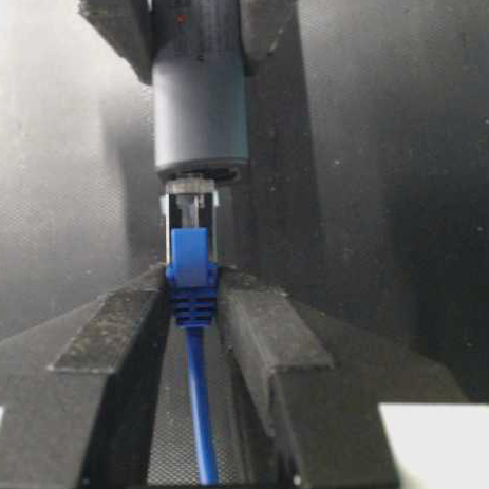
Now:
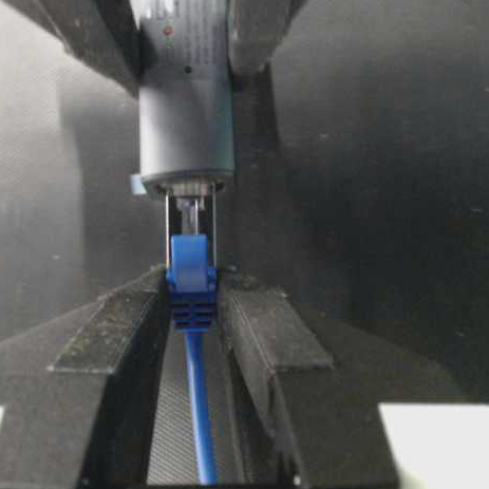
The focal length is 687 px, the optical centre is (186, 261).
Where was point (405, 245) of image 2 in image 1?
[415, 262]
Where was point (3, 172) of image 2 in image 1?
[43, 193]
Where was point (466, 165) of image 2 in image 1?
[470, 189]
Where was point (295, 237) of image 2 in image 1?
[313, 253]
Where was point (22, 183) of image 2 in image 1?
[60, 203]
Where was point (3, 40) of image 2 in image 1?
[47, 75]
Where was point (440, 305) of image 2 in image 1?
[450, 318]
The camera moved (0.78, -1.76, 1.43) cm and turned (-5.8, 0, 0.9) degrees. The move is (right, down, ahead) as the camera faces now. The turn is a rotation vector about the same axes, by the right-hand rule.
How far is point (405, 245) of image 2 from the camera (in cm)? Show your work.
Match in image 1: (415, 262)
Lens distortion: small
With the camera's turn undone = (415, 262) rotated by (5.8, 0, -0.9) degrees = (416, 189)
Shift in y = 189 − 245 = -56 px
Pixels from centre = 189 − 261 = -72 px
Depth = (focal length × move down − pixels from centre × move ahead) ÷ shift = (687 × (-1.76) − (-72) × 1.43) ÷ (-56) = (-1209.12 − (-102.96)) ÷ (-56) = -1106.16 ÷ (-56) = 19.8 cm
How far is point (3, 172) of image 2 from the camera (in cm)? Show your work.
Match in image 1: (43, 193)
Lens distortion: small
With the camera's turn undone = (43, 193) rotated by (5.8, 0, -0.9) degrees = (39, 124)
Shift in y = 124 − 172 = -48 px
Pixels from centre = 124 − 261 = -137 px
Depth = (focal length × move down − pixels from centre × move ahead) ÷ shift = (687 × (-1.76) − (-137) × 1.43) ÷ (-48) = (-1209.12 − (-195.91)) ÷ (-48) = -1013.21 ÷ (-48) = 21.1 cm
